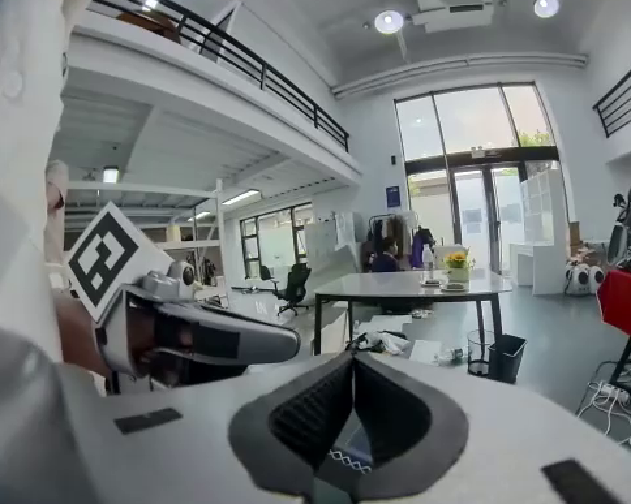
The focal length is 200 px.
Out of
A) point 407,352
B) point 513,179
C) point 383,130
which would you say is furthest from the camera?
point 383,130

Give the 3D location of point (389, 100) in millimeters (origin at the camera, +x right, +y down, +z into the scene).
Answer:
(1547, -3542, 3678)

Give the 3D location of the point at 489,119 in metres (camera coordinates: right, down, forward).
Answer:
(3.502, -2.917, 2.655)

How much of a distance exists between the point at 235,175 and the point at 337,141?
2225mm

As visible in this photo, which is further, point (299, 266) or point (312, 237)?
point (312, 237)

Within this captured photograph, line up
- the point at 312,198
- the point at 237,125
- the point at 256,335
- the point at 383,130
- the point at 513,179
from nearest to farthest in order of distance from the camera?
the point at 256,335, the point at 237,125, the point at 513,179, the point at 383,130, the point at 312,198

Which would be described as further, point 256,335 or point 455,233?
point 455,233

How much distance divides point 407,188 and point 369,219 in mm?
1056

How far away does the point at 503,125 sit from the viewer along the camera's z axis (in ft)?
8.191

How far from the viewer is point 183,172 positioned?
323.9 cm

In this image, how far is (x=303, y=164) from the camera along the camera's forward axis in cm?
369.1

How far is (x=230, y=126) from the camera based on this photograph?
1.889 metres

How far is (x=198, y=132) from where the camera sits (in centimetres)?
222.7

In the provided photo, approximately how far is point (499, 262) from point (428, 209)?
191.1 centimetres

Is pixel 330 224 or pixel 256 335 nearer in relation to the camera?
pixel 256 335

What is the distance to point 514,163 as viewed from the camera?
99.17 inches

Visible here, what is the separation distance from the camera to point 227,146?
2732 millimetres

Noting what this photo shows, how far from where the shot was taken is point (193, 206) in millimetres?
1986

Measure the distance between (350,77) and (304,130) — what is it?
9.598ft

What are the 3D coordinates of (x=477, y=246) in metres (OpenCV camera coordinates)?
(3.291, -0.128, 3.164)

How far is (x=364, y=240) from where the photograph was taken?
4.212 metres

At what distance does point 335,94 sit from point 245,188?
3.123 m

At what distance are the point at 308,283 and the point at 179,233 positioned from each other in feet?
9.625
